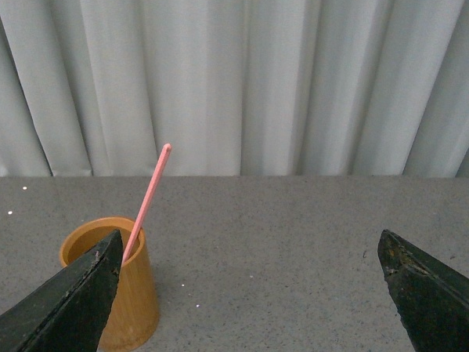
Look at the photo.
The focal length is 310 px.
The holder at (137, 288): how far in front of the fingers, along the direction the hand points in cm?
13.3 cm.
Gripper-to-holder at (137, 288) alignment offset, please. (in cm)
Left by 9.0 cm, down by 19.2 cm.
